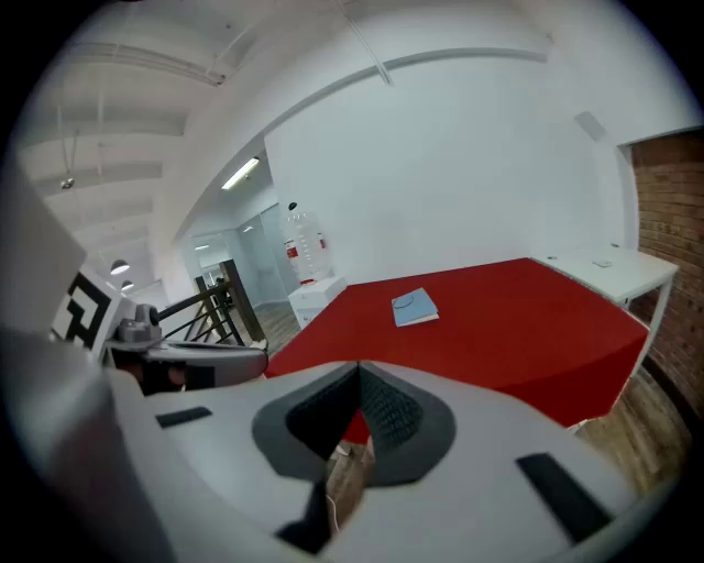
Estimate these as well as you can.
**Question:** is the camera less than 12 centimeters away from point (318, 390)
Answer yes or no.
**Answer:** yes

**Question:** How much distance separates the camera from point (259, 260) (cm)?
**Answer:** Maybe 412 centimeters.

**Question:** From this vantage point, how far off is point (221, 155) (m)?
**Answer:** Roughly 1.18 meters.

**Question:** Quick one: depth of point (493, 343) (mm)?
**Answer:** It's about 342 millimeters away.

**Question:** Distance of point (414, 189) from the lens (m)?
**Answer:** 0.86 meters.

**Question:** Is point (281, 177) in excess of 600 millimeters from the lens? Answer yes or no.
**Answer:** yes

